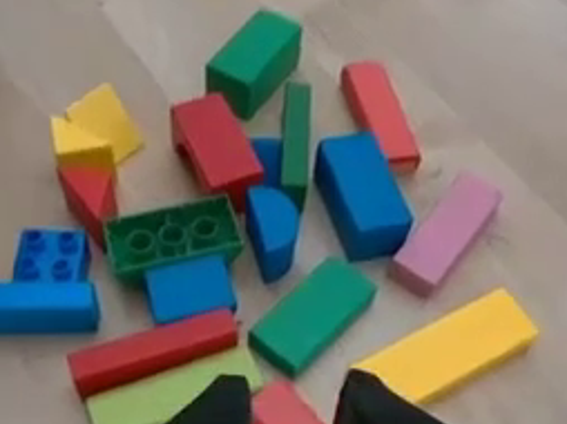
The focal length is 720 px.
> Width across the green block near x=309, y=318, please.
3.1 centimeters
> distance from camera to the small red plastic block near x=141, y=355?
31.7 centimeters
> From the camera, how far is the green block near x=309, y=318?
34.1 centimeters
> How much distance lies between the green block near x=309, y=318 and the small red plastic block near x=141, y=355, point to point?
8.1 centimeters
